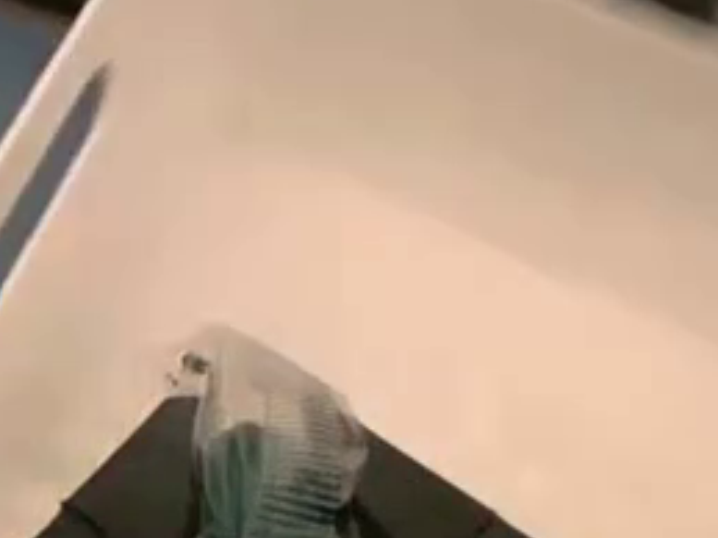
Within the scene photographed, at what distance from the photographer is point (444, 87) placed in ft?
0.66

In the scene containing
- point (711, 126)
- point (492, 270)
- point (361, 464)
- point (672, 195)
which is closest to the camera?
point (361, 464)

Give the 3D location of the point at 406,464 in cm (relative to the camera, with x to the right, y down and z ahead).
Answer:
(0.4, 1.9, 8.9)

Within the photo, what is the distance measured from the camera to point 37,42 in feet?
0.75

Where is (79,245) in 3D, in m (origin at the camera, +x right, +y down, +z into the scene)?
(-0.057, -0.005, 0.177)

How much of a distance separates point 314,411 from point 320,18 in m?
0.11

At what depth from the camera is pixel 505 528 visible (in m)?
0.08

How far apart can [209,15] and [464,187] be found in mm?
77

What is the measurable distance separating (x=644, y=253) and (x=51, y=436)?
0.466ft

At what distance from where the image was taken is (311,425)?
9.7 cm

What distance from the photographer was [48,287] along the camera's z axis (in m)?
0.17

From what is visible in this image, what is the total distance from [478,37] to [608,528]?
0.11 metres

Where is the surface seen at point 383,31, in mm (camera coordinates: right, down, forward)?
(4, -49, 189)

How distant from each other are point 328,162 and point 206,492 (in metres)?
0.15

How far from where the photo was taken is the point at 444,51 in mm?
190

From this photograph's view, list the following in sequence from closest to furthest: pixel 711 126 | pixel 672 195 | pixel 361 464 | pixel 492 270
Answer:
pixel 361 464 → pixel 711 126 → pixel 672 195 → pixel 492 270

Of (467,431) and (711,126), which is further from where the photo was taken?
(467,431)

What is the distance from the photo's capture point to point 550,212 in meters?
0.22

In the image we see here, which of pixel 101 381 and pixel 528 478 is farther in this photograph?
pixel 528 478

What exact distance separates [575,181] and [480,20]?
0.167 ft

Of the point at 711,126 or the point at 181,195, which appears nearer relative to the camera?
the point at 711,126

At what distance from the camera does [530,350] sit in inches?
9.01

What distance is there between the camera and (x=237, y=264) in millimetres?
217
